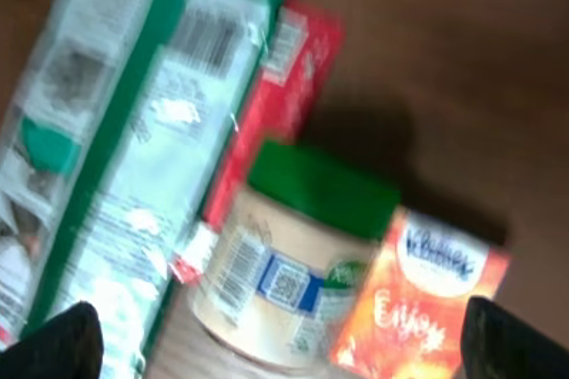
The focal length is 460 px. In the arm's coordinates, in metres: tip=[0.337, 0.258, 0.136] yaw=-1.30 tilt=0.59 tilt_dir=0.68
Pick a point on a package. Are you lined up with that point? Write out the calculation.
Package: pixel (438, 267)
Where the gripper would land: (332, 287)
Error right in the picture ≈ 0.041 m
Error up in the picture ≈ 0.006 m
Picture right, in the arm's axes = (cos(yaw), sin(yaw)) = (cos(-1.30), sin(-1.30)) = (0.267, -0.964)
Picture up, in the arm's axes = (-sin(yaw), cos(yaw)) = (0.964, 0.267)
Move = error right · picture right + error up · picture up = 0.041 · (0.267, -0.964) + 0.006 · (0.964, 0.267) = (0.017, -0.038) m
New position = tip + move = (0.337, 0.258) + (0.017, -0.038) = (0.354, 0.220) m
Length of the move = √(0.017² + (-0.038)²) = 0.042 m
Lined up (within 0.02 m)? 0.042 ≥ 0.02, so no
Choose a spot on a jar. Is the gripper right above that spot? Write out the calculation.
Jar: pixel (273, 297)
Where the gripper would land: (332, 287)
Error right in the picture ≈ -0.022 m
Error up in the picture ≈ -0.003 m
Picture right, in the arm's axes = (cos(yaw), sin(yaw)) = (cos(-1.30), sin(-1.30)) = (0.267, -0.964)
Picture up, in the arm's axes = (-sin(yaw), cos(yaw)) = (0.964, 0.267)
Move = error right · picture right + error up · picture up = -0.022 · (0.267, -0.964) + (-0.003) · (0.964, 0.267) = (-0.009, 0.020) m
New position = tip + move = (0.337, 0.258) + (-0.009, 0.020) = (0.328, 0.278) m
Length of the move = √((-0.009)² + 0.020²) = 0.022 m
Lined up (within 0.02 m)? 0.022 ≥ 0.02, so no
